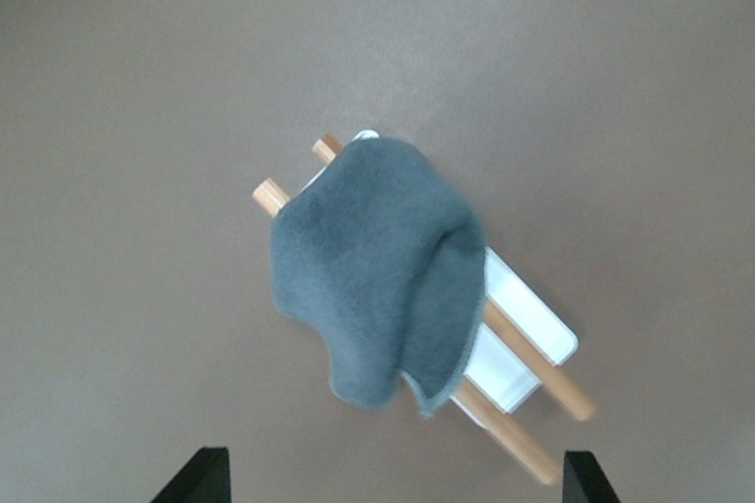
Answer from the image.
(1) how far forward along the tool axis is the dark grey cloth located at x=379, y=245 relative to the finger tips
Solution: 14.2 centimetres.
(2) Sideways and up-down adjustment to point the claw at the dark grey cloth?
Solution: 1.9 centimetres to the left and 5.1 centimetres up.
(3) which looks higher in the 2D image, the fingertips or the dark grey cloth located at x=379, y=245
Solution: The dark grey cloth located at x=379, y=245.
